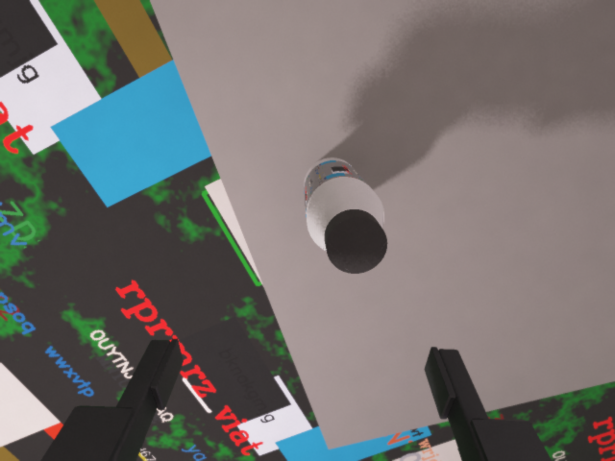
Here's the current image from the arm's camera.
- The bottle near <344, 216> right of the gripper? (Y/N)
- Y
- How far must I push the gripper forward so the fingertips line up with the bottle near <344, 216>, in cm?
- 5.4 cm
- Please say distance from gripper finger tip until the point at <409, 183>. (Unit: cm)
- 20.1 cm
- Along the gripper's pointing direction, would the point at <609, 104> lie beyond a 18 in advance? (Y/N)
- N
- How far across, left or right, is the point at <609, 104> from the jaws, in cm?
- Right by 24.2 cm
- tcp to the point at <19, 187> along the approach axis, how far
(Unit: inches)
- 6.6 in
